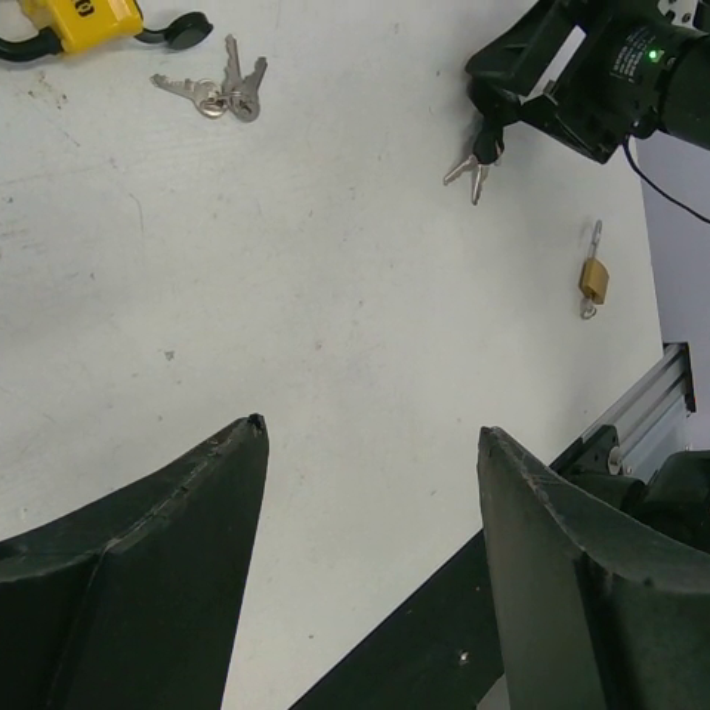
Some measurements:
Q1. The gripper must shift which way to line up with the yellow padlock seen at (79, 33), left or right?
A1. left

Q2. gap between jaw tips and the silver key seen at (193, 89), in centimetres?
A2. 25.1 cm

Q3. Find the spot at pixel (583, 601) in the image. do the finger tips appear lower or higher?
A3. higher

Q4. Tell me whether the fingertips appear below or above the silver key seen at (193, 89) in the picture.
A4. below

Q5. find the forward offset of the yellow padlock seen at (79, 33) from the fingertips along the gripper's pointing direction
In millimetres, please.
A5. 188 mm

